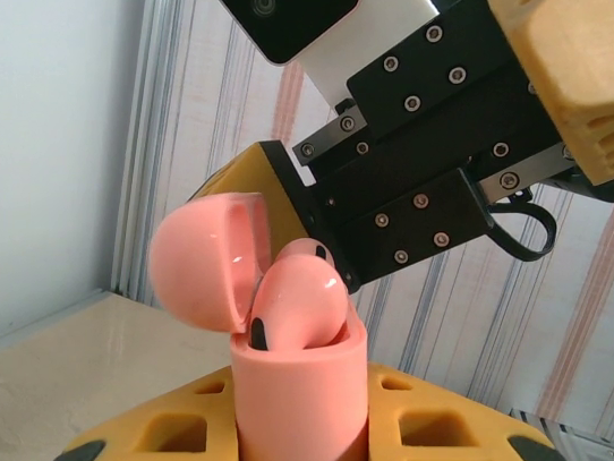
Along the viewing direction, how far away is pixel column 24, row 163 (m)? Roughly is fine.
The camera is 0.64 m from pixel column 24, row 163.
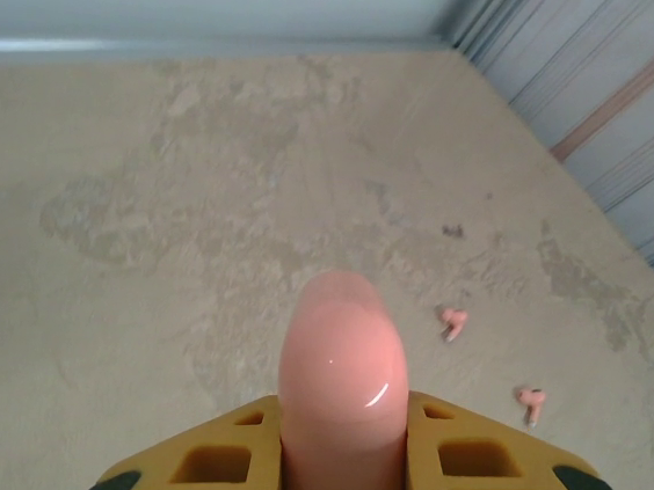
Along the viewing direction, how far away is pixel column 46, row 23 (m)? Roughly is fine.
The camera is 0.44 m from pixel column 46, row 23.
